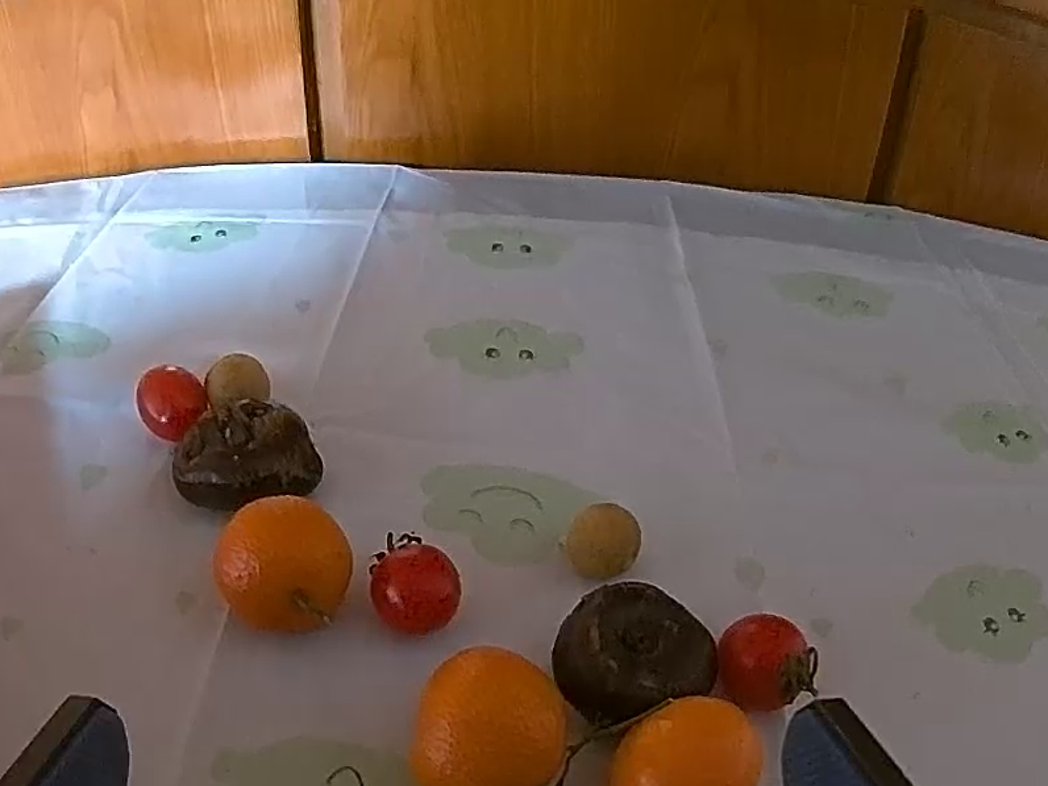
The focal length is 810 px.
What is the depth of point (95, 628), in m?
0.24
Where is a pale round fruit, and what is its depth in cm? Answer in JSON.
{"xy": [604, 540], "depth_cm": 24.5}
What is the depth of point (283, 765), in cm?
20.8
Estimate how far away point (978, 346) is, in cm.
34.3
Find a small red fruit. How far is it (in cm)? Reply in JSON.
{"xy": [166, 396], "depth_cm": 29.0}
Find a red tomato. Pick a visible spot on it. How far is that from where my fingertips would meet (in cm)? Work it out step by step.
Where the fingertips would meet: at (459, 687), depth ≈ 12.9 cm
Red tomato: at (415, 587), depth ≈ 22.9 cm
Forward = object depth - fingertip depth = 22.9 - 12.9 = 10.0 cm
Right of the fingertips ≈ -1.2 cm
Down from the fingertips ≈ -0.1 cm
Distance = √(forward² + right² + down²) = √(10.0² + (-1.2)² + (-0.1)²) = 10.1 cm
